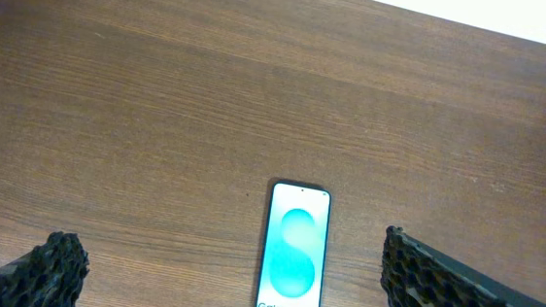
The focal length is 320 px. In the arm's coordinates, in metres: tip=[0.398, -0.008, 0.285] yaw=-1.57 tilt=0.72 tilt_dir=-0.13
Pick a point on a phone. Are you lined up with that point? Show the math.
Phone: pixel (298, 217)
Going straight down, the gripper lands at: (204, 229)
Gap right in the picture: about 0.114 m
Gap up in the picture: about 0.016 m
Picture right, in the arm's axes = (cos(yaw), sin(yaw)) = (cos(-1.57), sin(-1.57)) = (0.001, -1.000)
Picture up, in the arm's axes = (-sin(yaw), cos(yaw)) = (1.000, 0.001)
Move = gap right * picture right + gap up * picture up = 0.114 * (0.001, -1.000) + 0.016 * (1.000, 0.001) = (0.016, -0.114) m
Goal = tip + move = (0.398, -0.008) + (0.016, -0.114) = (0.414, -0.122) m
Length of the move = sqrt(0.016^2 + (-0.114)^2) = 0.115 m
Lined up (within 0.02 m)? 0.115 >= 0.02, so no
